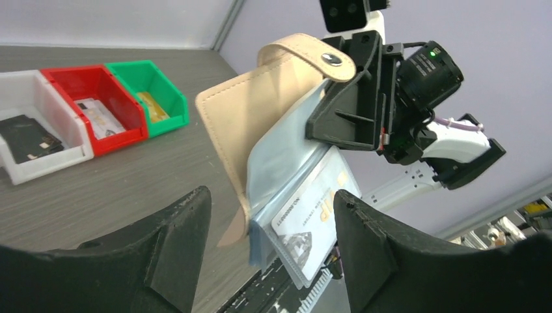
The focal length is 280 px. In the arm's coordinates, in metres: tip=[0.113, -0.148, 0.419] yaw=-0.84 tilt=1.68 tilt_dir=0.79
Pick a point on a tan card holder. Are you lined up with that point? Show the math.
Tan card holder: at (244, 104)
Spot straight below the gripper: (254, 210)
Offset right in the image: about -0.029 m
Offset up in the image: about 0.032 m
Image right, in the arm's axes = (cos(yaw), sin(yaw)) = (cos(-0.84), sin(-0.84)) = (0.667, -0.745)
Image up, in the arm's axes = (-sin(yaw), cos(yaw)) = (0.745, 0.667)
Move = offset right * image right + offset up * image up = -0.029 * (0.667, -0.745) + 0.032 * (0.745, 0.667) = (0.004, 0.043) m
New position = tip + move = (0.113, -0.148) + (0.004, 0.043) = (0.117, -0.105) m
Distance to move = sqrt(0.004^2 + 0.043^2) = 0.043 m
Lined up (within 0.02 m)? 0.043 >= 0.02, so no
